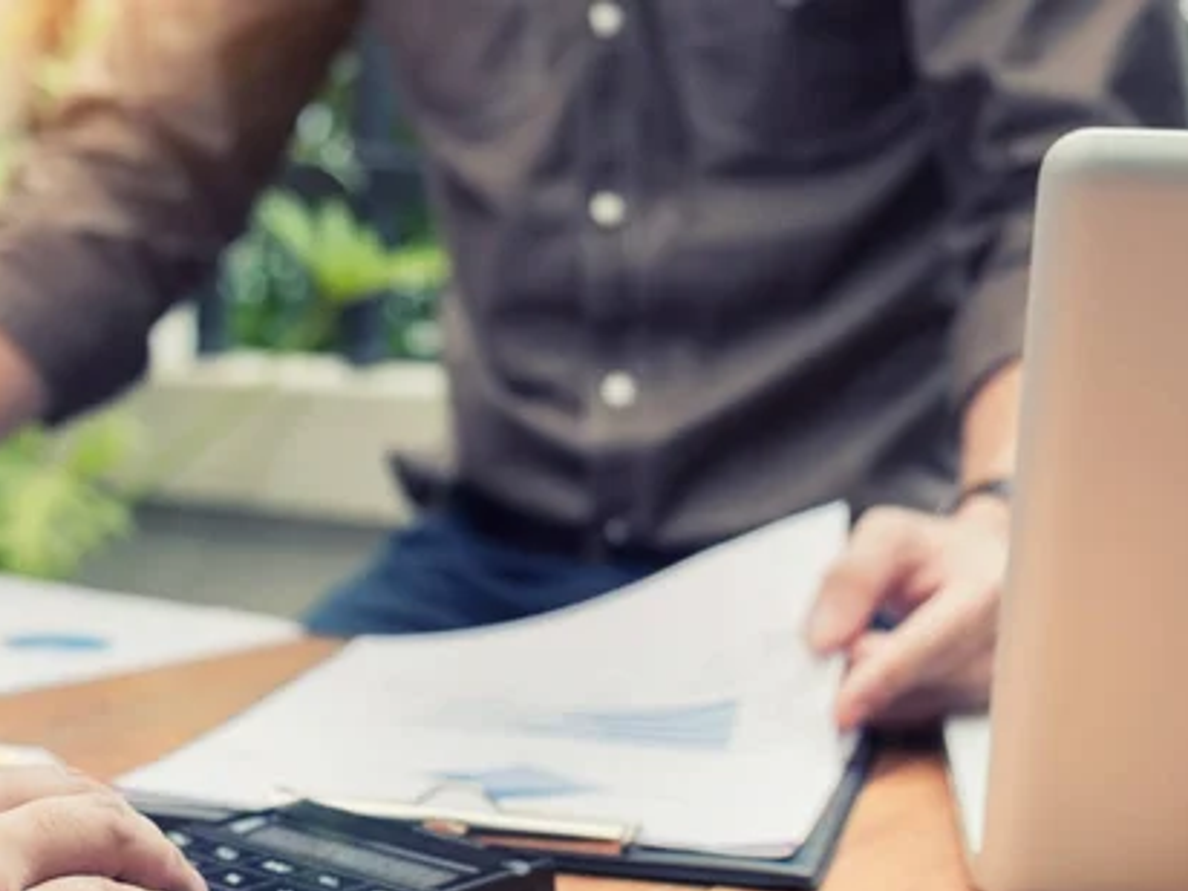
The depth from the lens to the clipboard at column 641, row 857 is 110.7 cm.
